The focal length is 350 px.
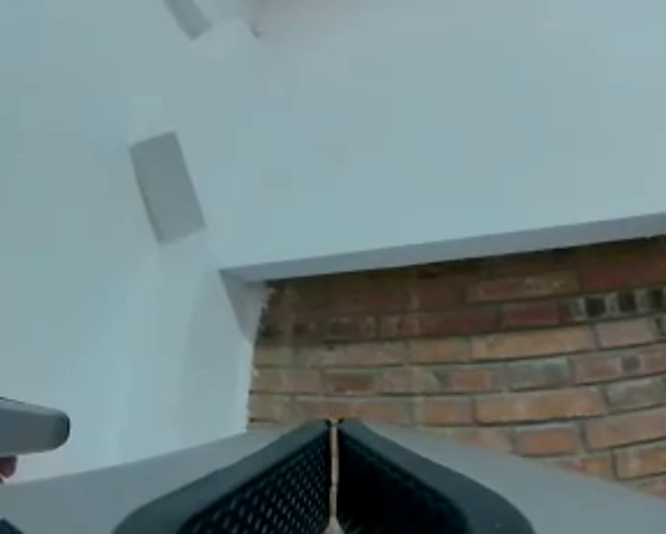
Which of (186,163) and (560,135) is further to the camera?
(186,163)

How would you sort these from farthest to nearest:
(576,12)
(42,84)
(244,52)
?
1. (244,52)
2. (576,12)
3. (42,84)

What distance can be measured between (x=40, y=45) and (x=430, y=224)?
815 millimetres

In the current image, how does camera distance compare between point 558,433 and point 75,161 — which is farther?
point 75,161

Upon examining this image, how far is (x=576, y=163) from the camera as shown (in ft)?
1.766

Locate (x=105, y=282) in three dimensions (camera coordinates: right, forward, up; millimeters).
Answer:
(-449, 630, -35)

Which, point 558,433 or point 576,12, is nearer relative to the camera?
point 558,433

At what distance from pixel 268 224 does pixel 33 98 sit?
0.520m

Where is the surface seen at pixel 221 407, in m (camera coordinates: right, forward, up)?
(-0.228, 0.684, -0.289)

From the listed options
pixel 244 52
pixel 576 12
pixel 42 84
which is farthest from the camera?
pixel 244 52

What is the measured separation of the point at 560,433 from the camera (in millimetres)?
513

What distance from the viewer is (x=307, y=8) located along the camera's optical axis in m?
1.099

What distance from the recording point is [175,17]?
2.635ft

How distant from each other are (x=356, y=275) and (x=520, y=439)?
0.464 meters

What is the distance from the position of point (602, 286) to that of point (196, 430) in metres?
0.823

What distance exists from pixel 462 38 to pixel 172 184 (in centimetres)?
79.5

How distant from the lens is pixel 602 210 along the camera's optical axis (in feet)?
1.621

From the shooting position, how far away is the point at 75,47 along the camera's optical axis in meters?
0.552

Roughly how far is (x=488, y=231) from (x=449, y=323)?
0.208 meters

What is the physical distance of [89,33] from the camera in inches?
22.74

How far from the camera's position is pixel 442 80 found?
728 mm

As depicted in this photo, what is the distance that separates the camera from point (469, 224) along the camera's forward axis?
0.572 m

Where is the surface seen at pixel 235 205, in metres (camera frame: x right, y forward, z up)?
(-0.226, 0.786, 0.140)
